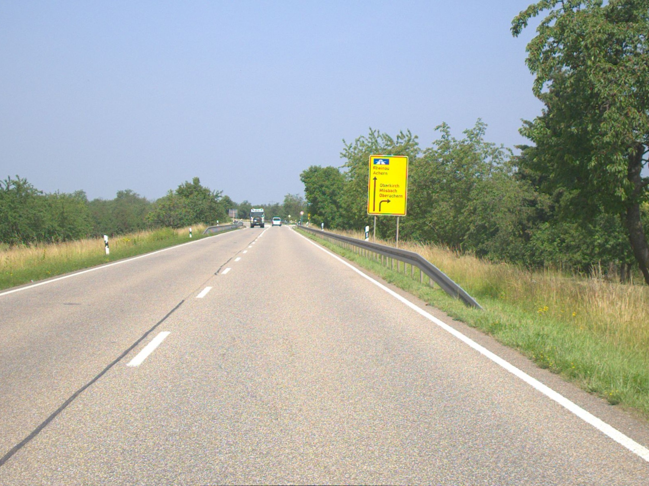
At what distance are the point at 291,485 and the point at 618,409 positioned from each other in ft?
13.7

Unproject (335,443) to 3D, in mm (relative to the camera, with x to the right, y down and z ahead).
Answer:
(76, 1342, 9366)

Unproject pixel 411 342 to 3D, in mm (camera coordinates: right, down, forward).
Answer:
(1060, 1211, 17017)

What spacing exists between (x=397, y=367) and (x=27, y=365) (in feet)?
12.3

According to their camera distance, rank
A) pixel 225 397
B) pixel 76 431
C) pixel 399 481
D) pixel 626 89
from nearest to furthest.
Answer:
pixel 399 481 < pixel 76 431 < pixel 225 397 < pixel 626 89

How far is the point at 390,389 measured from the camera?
12405mm

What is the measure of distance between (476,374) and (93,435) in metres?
5.10

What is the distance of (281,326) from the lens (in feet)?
63.4

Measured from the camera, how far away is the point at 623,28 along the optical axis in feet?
84.2

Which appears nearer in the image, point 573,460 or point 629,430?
point 573,460

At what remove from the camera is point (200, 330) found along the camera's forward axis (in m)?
18.4

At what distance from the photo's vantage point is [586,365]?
13.7m

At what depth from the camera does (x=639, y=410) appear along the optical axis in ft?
36.3

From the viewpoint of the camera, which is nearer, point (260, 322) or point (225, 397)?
point (225, 397)

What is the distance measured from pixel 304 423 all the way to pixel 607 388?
3217 mm

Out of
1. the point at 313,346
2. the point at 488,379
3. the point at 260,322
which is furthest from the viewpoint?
the point at 260,322

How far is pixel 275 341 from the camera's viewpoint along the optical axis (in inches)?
672

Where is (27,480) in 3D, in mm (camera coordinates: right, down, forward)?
(-1680, 1337, 7834)

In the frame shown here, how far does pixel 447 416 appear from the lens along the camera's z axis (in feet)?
35.3

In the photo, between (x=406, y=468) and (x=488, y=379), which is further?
(x=488, y=379)

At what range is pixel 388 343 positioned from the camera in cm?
1687

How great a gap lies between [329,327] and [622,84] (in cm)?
898

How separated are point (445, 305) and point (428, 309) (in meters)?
1.10
